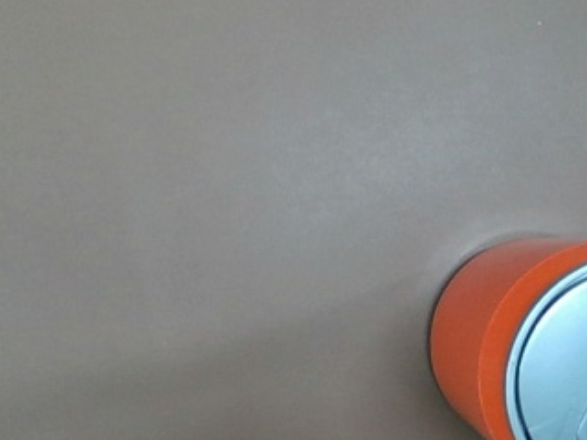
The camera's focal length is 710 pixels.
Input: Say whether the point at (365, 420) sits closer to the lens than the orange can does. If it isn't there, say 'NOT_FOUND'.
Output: Nope
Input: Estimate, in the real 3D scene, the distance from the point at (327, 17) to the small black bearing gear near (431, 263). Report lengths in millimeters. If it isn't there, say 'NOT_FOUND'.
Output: NOT_FOUND
